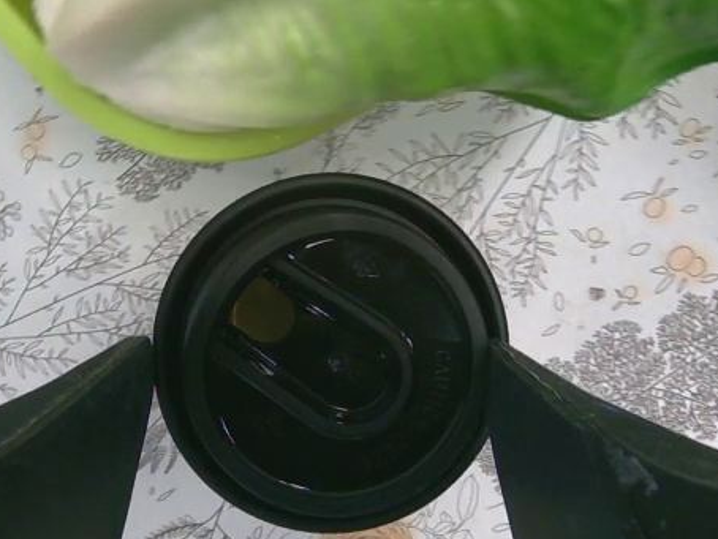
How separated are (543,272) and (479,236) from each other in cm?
3.0

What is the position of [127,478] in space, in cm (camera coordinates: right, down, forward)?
(-4.9, 4.4, 12.6)

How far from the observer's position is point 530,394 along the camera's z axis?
0.116 metres

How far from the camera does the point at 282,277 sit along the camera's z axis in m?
0.140

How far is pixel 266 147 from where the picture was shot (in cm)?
16.6

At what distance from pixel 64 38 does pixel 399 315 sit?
10.0 centimetres

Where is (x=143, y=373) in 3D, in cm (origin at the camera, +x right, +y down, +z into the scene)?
(-4.9, 2.4, 13.7)

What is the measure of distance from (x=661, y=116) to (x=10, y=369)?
283 millimetres

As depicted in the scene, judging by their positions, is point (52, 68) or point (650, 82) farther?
point (52, 68)

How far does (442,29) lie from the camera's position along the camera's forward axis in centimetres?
11.9

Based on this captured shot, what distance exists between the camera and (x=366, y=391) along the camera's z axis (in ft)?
0.486

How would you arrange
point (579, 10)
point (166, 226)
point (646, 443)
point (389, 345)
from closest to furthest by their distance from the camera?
1. point (646, 443)
2. point (579, 10)
3. point (389, 345)
4. point (166, 226)

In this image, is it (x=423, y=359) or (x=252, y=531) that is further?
(x=252, y=531)

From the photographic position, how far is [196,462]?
0.486ft

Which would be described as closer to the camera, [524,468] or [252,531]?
[524,468]

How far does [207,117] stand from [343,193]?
3.7 cm

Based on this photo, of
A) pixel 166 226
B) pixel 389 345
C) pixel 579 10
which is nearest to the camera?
pixel 579 10

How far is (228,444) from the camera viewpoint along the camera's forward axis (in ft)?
0.472

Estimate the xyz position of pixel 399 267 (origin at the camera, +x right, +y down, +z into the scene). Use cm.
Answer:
(0.9, 0.0, 14.4)

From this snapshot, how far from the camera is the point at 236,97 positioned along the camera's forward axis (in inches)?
5.44

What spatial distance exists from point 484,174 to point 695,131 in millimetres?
86

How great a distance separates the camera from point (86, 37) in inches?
5.24

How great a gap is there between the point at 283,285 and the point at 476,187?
0.133 meters
